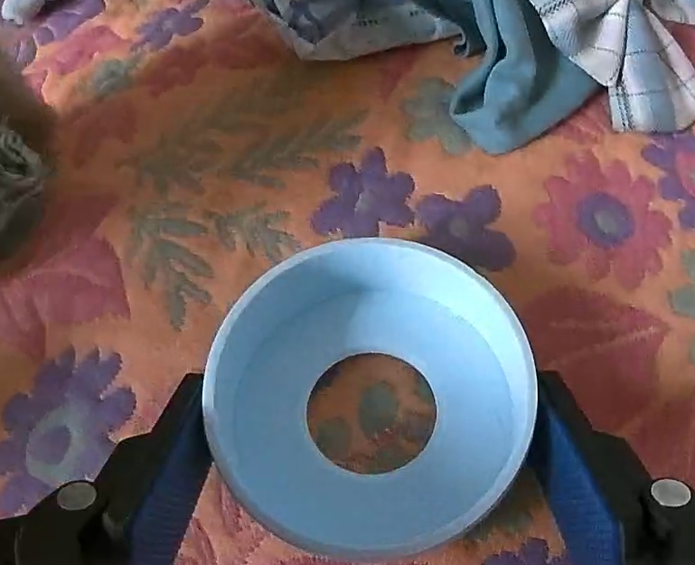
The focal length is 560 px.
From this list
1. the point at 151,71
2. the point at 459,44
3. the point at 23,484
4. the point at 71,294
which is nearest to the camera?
the point at 23,484

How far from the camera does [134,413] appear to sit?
0.434 feet

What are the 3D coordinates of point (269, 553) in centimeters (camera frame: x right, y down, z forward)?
(-1.7, 6.1, 11.3)

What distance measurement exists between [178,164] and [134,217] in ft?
0.074

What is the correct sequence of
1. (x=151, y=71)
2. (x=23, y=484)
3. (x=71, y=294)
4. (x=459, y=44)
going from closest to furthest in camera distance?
(x=23, y=484)
(x=71, y=294)
(x=459, y=44)
(x=151, y=71)

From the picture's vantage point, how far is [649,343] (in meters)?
0.122

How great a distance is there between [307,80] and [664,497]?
0.162m

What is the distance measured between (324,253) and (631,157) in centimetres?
9.8

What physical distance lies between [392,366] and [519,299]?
0.116 feet

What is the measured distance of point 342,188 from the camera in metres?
0.156

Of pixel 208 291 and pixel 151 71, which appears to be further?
pixel 151 71

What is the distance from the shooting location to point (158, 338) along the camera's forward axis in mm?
142

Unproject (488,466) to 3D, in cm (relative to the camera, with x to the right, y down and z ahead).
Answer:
(2.7, 3.5, 10.0)

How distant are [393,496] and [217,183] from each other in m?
0.105

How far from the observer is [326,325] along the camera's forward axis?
13.0 centimetres

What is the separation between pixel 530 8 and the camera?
0.144 metres

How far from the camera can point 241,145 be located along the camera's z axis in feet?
0.558

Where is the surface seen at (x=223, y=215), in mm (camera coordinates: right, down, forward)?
(-36, -19, 158)

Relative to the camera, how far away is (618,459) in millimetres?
84

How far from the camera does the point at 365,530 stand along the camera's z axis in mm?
95

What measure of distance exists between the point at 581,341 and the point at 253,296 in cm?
7.7

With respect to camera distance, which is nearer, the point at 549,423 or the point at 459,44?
the point at 549,423
